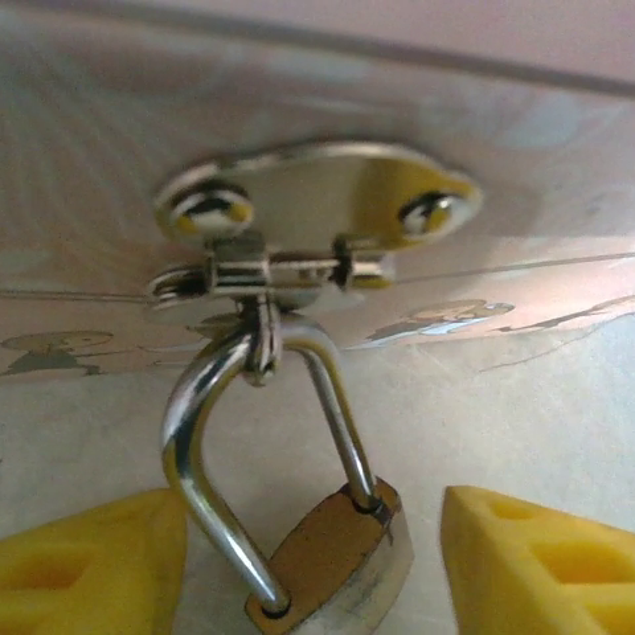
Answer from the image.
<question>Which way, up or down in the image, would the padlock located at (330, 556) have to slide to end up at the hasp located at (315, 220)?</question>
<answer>Up.</answer>
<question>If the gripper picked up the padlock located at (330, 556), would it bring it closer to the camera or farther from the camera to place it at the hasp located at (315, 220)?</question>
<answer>Closer.</answer>
